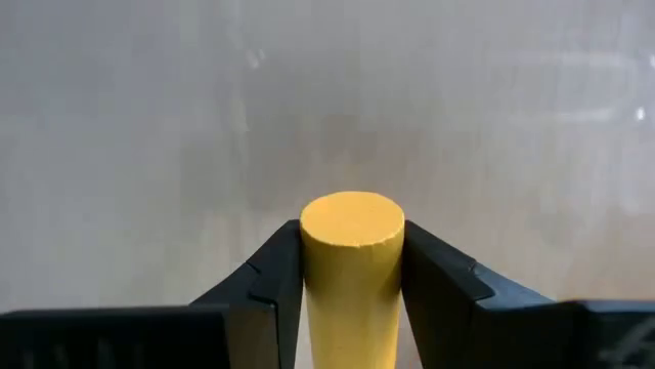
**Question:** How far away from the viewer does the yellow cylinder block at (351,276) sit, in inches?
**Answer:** The yellow cylinder block at (351,276) sits about 3.3in away.

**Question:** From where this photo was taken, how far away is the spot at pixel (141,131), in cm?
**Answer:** It's about 13.1cm away.

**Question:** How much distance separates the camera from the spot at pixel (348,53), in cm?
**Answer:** Its depth is about 12.9cm.

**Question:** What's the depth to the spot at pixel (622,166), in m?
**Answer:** Close to 0.149m.

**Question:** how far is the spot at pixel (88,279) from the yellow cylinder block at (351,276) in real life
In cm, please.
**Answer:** Best guess: 12.6cm.

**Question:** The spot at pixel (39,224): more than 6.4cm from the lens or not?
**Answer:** Yes

